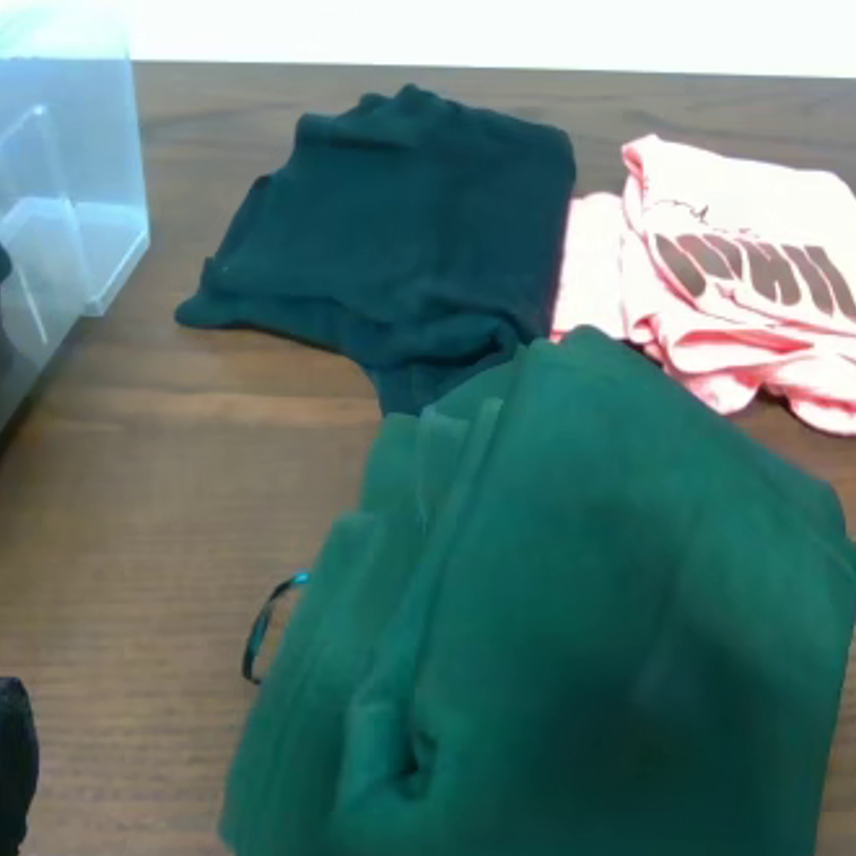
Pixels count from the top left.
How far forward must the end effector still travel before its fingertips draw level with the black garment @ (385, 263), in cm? 29.1 centimetres
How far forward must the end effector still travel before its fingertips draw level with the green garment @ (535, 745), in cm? 5.7 centimetres
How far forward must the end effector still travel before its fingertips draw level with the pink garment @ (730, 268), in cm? 25.1 centimetres
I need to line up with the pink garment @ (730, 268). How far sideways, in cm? right: 10.6 centimetres
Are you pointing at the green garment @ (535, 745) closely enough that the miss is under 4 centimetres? no
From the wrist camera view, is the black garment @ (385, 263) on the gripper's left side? yes
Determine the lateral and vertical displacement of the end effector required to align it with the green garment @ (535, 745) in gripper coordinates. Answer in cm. right: 1.7 centimetres / down: 5.4 centimetres
